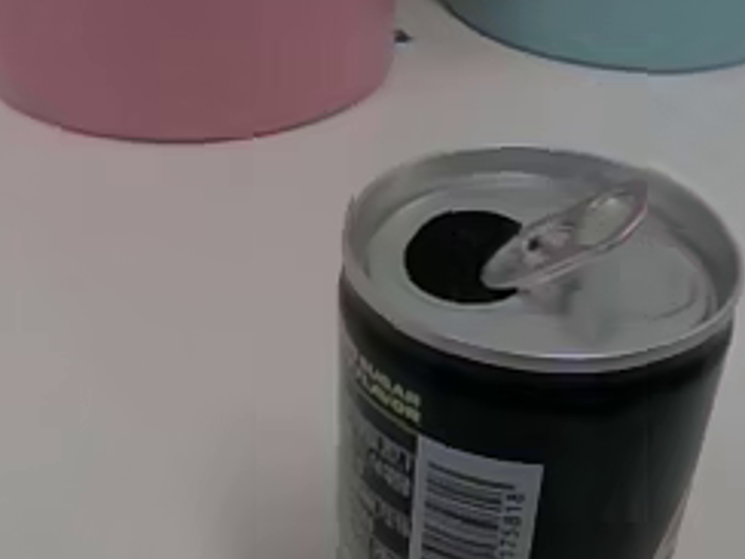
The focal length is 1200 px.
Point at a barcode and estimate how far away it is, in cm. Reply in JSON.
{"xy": [465, 536], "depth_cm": 15.8}
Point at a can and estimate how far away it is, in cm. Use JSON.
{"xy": [526, 395], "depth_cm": 14.1}
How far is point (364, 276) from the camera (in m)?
0.15
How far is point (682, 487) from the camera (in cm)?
16.6
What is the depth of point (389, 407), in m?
0.15
